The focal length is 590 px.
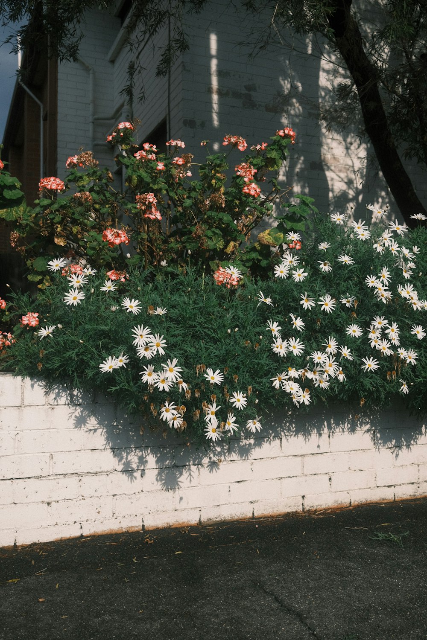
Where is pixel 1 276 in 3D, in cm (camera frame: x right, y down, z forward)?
(-368, -76, 1028)

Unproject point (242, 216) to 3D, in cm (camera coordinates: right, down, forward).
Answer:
(24, -83, 477)

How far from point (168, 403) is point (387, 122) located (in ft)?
13.8

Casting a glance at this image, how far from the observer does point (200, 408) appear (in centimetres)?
366

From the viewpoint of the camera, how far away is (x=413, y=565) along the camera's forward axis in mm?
3312

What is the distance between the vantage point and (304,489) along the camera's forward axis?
13.8 feet

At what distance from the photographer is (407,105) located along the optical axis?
605 centimetres

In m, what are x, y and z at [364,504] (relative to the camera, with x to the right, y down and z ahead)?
(1.13, 1.37, 4.42)

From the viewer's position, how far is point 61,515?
3.60 m

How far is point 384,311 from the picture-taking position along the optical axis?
167 inches

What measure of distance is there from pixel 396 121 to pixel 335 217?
7.13 ft

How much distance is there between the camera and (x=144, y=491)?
3775 mm

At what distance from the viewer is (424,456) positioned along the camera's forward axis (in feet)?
15.3

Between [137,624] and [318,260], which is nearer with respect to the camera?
[137,624]

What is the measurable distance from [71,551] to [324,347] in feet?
6.72

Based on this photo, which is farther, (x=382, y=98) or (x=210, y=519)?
(x=382, y=98)

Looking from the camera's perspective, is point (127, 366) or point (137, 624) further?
point (127, 366)

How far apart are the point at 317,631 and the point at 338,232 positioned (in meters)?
2.81

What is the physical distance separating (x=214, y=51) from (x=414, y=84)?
2422 mm

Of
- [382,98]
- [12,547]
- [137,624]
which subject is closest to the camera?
[137,624]

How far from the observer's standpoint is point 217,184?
4590mm

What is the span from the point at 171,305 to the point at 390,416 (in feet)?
6.41

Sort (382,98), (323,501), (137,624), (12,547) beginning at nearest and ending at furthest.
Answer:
(137,624)
(12,547)
(323,501)
(382,98)
